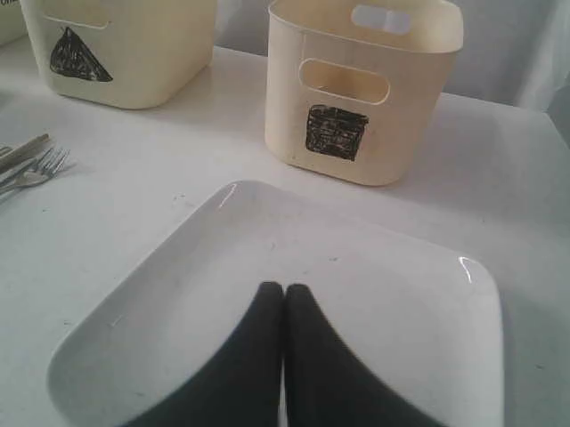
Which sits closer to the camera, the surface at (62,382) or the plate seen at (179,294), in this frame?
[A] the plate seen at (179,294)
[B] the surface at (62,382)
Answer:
[B] the surface at (62,382)
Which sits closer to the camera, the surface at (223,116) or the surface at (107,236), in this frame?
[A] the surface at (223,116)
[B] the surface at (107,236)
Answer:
[B] the surface at (107,236)
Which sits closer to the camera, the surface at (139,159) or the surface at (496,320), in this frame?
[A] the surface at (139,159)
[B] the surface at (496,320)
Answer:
[B] the surface at (496,320)
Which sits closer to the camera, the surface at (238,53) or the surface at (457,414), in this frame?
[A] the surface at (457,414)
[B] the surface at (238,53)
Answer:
[A] the surface at (457,414)
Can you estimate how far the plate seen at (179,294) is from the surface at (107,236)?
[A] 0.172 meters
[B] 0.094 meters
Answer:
[B] 0.094 meters
